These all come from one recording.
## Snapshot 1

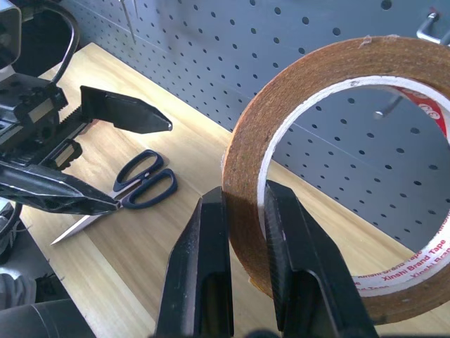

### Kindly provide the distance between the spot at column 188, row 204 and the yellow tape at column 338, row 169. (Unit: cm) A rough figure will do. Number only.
19

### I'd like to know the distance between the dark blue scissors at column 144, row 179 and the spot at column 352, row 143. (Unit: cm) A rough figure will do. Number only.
27

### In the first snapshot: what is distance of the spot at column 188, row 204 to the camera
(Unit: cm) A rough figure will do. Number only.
37

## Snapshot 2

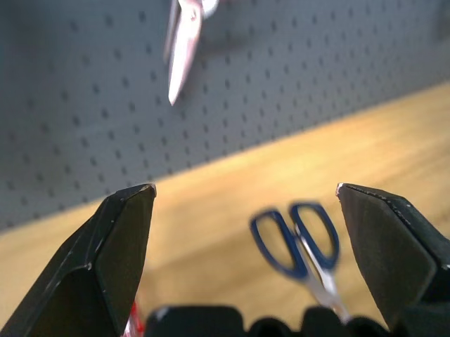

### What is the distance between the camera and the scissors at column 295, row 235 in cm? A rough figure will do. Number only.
29

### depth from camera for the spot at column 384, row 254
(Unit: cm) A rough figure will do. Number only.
8

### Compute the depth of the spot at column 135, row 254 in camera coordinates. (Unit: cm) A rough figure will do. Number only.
8

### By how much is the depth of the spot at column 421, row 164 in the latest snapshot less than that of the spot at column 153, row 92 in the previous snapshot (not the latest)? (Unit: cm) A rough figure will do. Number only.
15

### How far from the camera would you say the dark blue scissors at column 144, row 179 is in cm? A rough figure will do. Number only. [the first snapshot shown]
39

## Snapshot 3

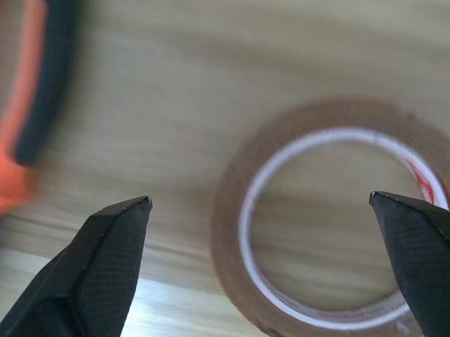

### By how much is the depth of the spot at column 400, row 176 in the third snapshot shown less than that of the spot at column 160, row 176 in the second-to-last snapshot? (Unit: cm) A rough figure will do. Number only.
24

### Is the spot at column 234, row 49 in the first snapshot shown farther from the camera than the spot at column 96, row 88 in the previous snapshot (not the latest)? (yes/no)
yes

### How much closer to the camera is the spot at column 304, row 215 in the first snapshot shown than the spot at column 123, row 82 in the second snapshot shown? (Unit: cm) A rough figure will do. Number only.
18

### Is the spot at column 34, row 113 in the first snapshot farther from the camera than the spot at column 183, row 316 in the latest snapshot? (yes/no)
yes

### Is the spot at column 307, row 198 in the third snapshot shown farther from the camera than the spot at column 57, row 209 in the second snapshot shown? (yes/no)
no

